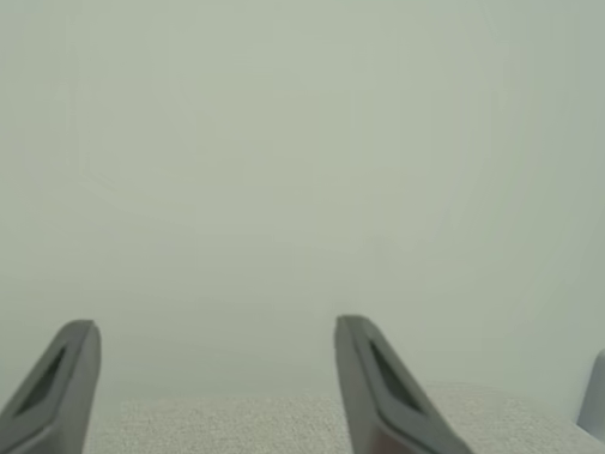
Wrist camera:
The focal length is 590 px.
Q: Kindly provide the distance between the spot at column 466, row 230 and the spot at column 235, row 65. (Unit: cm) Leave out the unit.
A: 36.1
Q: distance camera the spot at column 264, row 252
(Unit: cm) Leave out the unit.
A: 73.5
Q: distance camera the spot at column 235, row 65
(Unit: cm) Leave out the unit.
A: 67.4
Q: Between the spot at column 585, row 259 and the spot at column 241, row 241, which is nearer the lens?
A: spot at column 241, row 241
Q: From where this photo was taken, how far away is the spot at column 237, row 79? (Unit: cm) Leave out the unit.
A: 67.9
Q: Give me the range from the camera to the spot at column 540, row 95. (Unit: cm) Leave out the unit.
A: 78.7
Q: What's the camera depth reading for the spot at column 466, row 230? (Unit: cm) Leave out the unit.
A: 80.4
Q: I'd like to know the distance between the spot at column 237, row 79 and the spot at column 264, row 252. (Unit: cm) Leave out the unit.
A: 20.5
